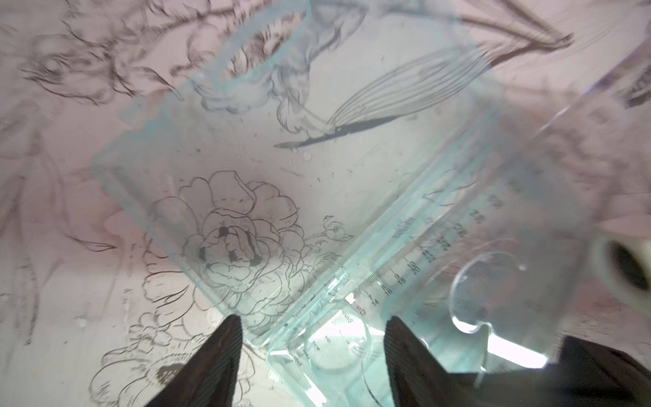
Looking at the round protractor at pixel (335, 346), how wide is it, in centimeters? Roughly is fine. Don't use digits.
Five centimetres.

Compute the depth of the round protractor at pixel (335, 346) in camera coordinates. Report lengths in centimeters. Roughly is fine. Don't use digits.
Sixteen centimetres.

